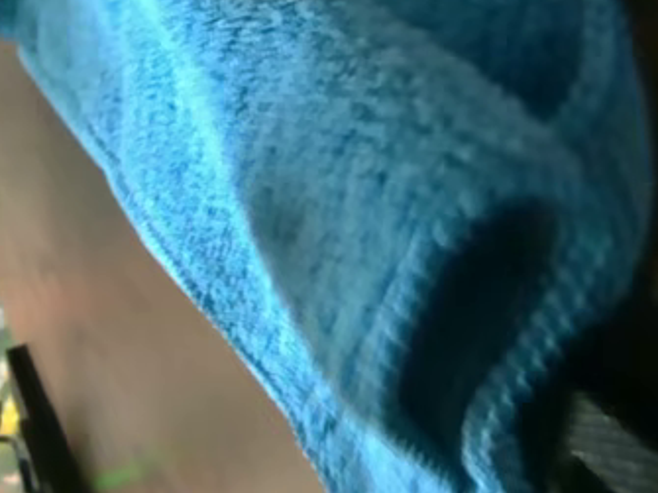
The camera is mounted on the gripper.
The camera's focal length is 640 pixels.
The lateral and vertical move bringing the gripper in line with the cloth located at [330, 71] is 1 centimetre right and 4 centimetres up.
Along the camera's viewing axis, the cloth is 9 centimetres out.
